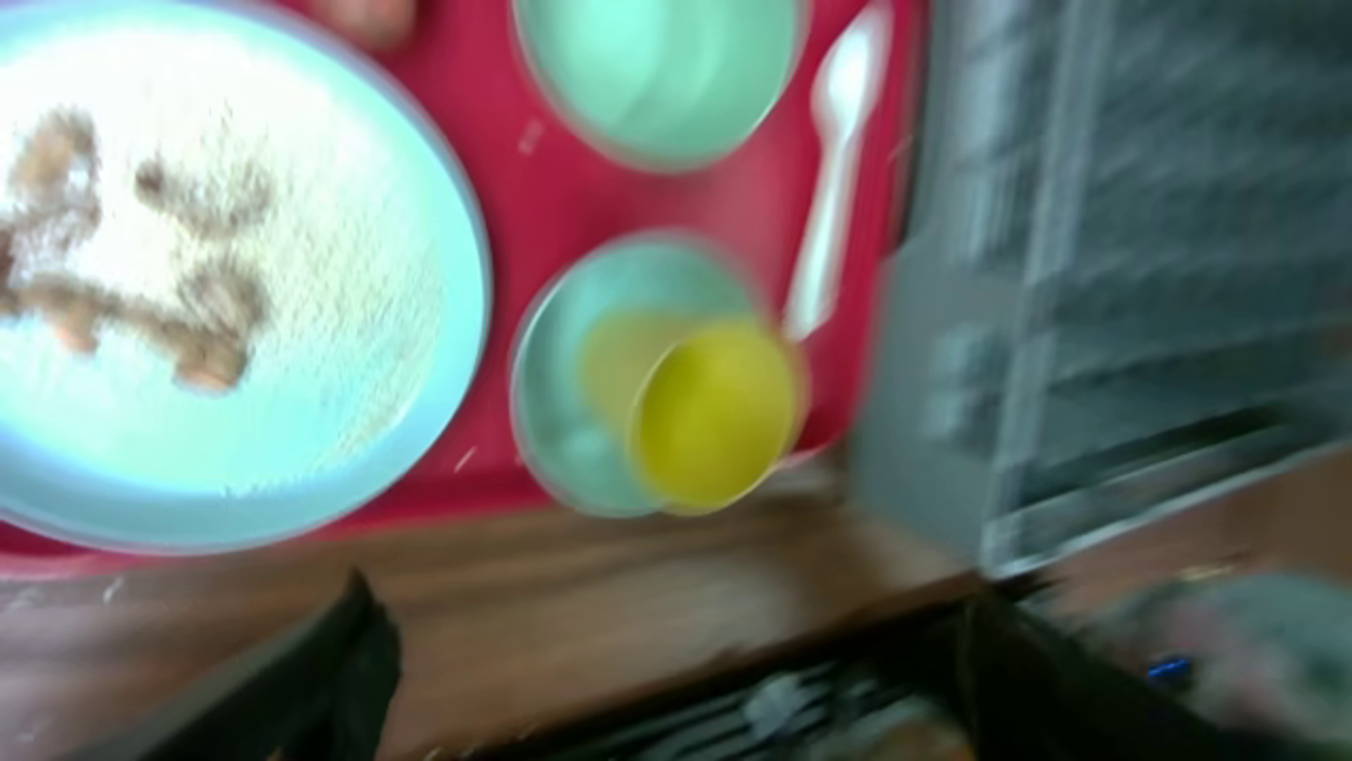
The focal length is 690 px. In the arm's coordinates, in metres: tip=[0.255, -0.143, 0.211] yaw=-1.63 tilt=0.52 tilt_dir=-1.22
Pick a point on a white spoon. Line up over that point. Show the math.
White spoon: at (848, 85)
Spot straight below the gripper: (429, 343)
Error right in the image ≈ 0.206 m
Error up in the image ≈ 0.115 m
Image right, in the arm's axes = (cos(yaw), sin(yaw)) = (cos(-1.63), sin(-1.63)) = (-0.059, -0.998)
Image up, in the arm's axes = (-sin(yaw), cos(yaw)) = (0.998, -0.059)
Move = error right × image right + error up × image up = 0.206 × (-0.059, -0.998) + 0.115 × (0.998, -0.059) = (0.103, -0.212) m
New position = tip + move = (0.255, -0.143) + (0.103, -0.212) = (0.358, -0.355) m
Length of the move = √(0.103² + (-0.212)²) = 0.236 m
Already lined up (within 0.02 m)? 0.236 ≥ 0.02, so no
